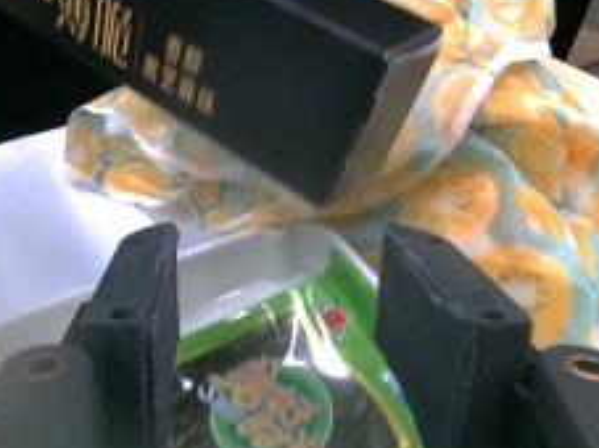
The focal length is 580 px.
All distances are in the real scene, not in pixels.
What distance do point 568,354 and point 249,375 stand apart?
18.3 cm

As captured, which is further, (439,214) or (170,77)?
(439,214)

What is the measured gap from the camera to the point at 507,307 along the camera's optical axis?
3.13 inches

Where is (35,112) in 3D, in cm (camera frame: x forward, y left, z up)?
(116.0, 56.0, 23.9)

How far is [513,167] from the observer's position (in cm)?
29.1

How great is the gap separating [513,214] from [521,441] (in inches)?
8.54

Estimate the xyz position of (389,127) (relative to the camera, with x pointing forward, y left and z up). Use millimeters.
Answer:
(175, -26, 28)

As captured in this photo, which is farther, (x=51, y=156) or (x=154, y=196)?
(x=51, y=156)

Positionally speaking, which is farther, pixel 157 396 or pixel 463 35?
pixel 463 35

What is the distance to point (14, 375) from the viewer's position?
6.2 cm

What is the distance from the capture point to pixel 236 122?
0.18m

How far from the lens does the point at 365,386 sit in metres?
0.23

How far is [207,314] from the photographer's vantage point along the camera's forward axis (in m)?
0.30

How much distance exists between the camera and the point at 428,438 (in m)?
0.09

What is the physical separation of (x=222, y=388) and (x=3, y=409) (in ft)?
0.62

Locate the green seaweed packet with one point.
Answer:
(270, 425)

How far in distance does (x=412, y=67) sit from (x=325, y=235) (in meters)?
0.14

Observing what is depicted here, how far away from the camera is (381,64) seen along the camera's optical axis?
0.495ft
